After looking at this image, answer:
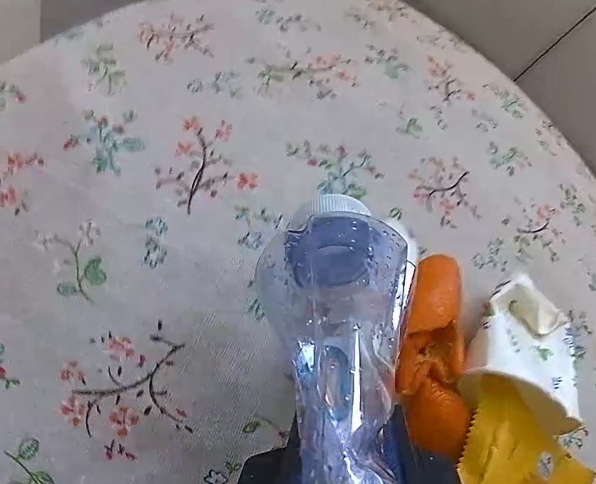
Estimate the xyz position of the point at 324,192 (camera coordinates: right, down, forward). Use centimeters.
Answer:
(1.4, -2.7, 23.7)

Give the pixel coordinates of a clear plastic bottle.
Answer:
(342, 388)

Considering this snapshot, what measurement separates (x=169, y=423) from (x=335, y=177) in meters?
0.156

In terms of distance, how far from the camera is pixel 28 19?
0.705 ft

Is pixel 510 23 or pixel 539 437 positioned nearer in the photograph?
pixel 539 437

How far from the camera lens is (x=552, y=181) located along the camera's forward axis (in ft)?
1.094

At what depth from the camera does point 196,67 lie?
248mm

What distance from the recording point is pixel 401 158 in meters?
0.271

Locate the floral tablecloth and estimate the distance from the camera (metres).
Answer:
[68, 273], 0.166 metres

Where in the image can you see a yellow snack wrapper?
(524,474)

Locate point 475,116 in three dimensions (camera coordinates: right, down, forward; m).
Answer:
(0.138, -0.105, 0.324)

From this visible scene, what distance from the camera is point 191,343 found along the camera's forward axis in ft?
0.567

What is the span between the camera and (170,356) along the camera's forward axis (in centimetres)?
16.7

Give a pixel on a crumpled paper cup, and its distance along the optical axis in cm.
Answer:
(524, 344), 19.7 cm

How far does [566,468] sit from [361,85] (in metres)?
0.278

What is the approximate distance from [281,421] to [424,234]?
0.139 meters

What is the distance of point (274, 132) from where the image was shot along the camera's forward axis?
0.244 m

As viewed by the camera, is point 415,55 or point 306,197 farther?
point 415,55

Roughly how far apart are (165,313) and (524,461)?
178 mm

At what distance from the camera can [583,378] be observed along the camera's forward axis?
25.4cm

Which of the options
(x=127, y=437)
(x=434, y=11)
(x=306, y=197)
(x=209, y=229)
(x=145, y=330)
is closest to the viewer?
(x=127, y=437)
